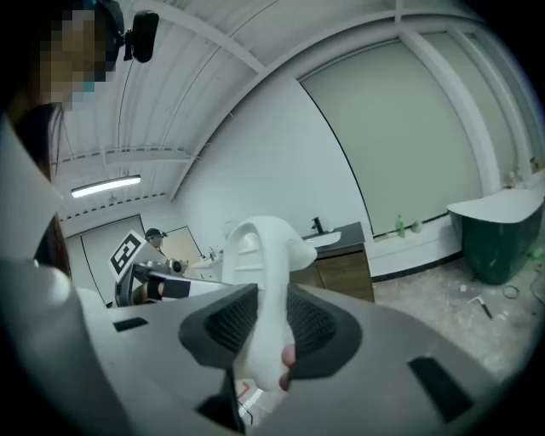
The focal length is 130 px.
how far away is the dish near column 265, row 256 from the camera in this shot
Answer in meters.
0.107
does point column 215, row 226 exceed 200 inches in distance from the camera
Nope
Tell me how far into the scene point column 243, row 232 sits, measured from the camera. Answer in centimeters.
13.7
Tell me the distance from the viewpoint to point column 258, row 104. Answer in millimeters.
1271
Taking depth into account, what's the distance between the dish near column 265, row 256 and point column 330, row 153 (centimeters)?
126.9
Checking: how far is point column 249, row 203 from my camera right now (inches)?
66.8
